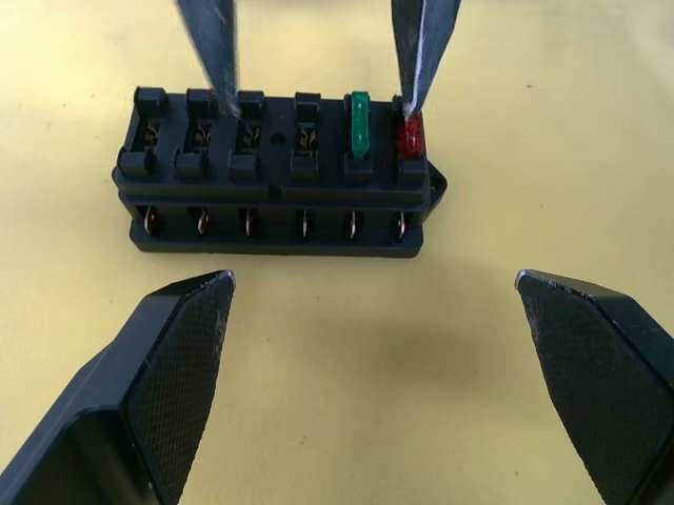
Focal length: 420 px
Input: Along the viewing direction, how far away is the green fuse at (358, 123) in centimetres?
Output: about 12.5 cm
Input: From the viewpoint of this shot, is the red fuse at (410, 136) under 20 cm away? Yes or no?
Output: yes
Input: 21 cm — is the spot at pixel (393, 254) closer than that to the camera? Yes or no?
Output: yes
